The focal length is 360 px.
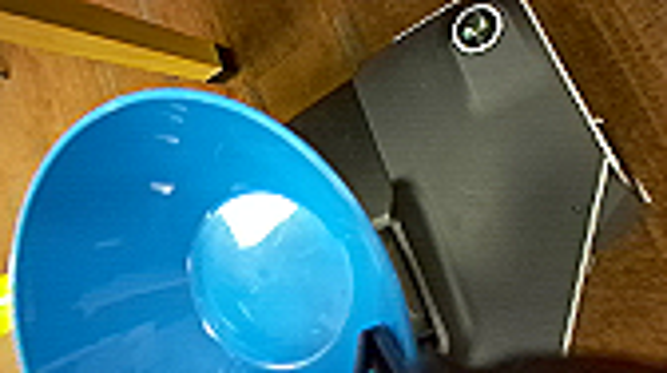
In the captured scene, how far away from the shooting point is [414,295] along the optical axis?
0.457m

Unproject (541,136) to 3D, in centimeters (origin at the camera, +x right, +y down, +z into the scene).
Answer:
(23.0, -5.5, 39.4)

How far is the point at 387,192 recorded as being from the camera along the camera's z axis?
1.683 feet

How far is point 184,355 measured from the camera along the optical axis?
0.180 meters

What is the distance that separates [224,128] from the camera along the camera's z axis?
0.415 ft

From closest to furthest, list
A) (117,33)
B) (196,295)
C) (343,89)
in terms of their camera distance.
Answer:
1. (196,295)
2. (343,89)
3. (117,33)

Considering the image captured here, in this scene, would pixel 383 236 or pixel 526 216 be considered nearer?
pixel 526 216

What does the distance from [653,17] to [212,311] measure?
2.452 ft

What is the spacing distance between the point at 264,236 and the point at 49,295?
3.99 inches

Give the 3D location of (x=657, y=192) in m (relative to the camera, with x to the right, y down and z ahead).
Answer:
(0.519, 0.010, 0.573)

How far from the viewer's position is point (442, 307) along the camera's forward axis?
17.73 inches

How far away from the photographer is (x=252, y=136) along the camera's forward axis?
0.125 meters

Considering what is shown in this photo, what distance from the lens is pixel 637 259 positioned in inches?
23.22

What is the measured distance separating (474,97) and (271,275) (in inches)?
14.16

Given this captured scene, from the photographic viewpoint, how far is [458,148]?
0.443 m

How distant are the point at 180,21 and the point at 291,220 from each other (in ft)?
3.854

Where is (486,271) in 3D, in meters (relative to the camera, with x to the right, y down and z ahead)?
(0.182, 0.102, 0.426)

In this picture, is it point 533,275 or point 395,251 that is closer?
point 533,275

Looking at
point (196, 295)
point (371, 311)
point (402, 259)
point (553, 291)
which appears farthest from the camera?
point (402, 259)

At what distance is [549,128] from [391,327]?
37.4 cm

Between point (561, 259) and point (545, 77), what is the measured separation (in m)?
0.199

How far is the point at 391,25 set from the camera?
768 mm

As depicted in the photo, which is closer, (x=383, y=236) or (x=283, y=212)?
(x=283, y=212)
